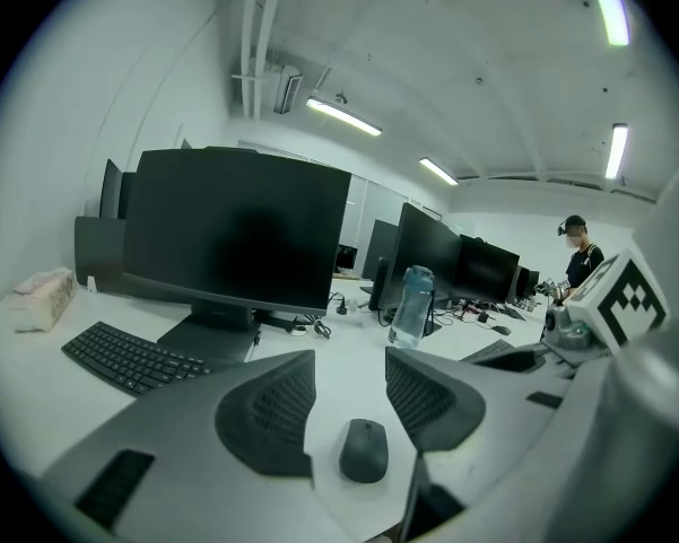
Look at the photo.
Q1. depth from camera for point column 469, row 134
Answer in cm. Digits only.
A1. 216.1

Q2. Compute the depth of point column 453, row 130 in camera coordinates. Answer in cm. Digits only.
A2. 222.1

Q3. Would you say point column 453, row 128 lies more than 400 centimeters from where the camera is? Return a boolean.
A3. false

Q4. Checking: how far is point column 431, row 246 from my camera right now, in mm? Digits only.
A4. 563

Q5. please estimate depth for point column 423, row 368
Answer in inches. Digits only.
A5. 2.6

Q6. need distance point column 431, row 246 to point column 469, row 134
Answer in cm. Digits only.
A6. 361.2

